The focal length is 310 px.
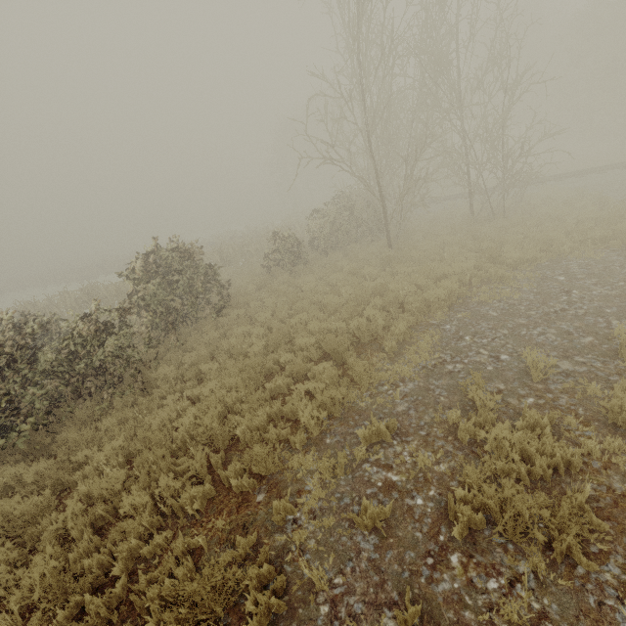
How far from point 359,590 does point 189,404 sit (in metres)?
5.24

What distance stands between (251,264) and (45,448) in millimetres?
14528

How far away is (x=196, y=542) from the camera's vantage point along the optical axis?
14.1ft

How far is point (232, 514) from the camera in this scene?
4.71 meters

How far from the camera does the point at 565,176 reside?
2003 cm

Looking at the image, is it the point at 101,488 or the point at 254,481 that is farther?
the point at 101,488

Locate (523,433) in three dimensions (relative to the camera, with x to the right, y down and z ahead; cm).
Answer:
(289, 166, 429)

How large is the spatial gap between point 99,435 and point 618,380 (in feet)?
32.6

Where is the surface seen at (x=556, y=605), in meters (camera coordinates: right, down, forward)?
(2.33, 2.81, 3.01)

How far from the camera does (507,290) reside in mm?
8859

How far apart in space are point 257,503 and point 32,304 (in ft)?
70.7

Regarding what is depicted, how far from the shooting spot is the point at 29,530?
490 cm

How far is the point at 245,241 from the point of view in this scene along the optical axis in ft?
78.6

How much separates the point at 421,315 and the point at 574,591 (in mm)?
6632

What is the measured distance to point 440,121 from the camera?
12.1m

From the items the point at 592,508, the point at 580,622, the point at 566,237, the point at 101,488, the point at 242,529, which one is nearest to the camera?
the point at 580,622

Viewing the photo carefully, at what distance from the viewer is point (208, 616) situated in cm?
342

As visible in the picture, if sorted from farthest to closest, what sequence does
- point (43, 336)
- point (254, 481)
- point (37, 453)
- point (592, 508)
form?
point (43, 336) > point (37, 453) > point (254, 481) > point (592, 508)

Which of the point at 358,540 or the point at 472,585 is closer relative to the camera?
the point at 472,585

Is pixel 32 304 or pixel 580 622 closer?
pixel 580 622

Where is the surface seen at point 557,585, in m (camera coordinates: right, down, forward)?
(2.45, 2.73, 3.14)

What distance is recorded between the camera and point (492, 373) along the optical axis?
6180 millimetres
